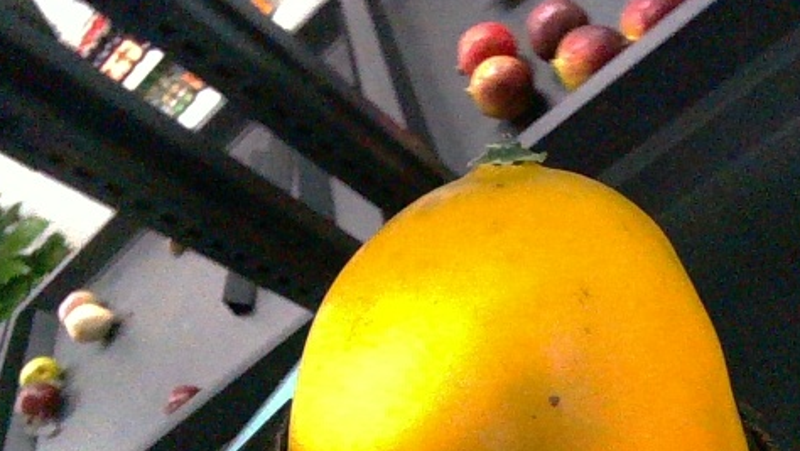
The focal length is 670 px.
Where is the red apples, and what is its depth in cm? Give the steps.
Position in the image: (551, 24)
Endpoints: (530, 44), (575, 3)
Size in pixels = sqrt((575 - 530)^2 + (44 - 3)^2) = 61 px
Physical size: about 6.9 cm
Depth = focal length * physical size / size in pixels = 670 * 6.9 / 61 = 75.8 cm
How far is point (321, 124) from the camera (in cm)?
55.8
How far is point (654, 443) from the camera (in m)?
0.070
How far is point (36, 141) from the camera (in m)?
0.497
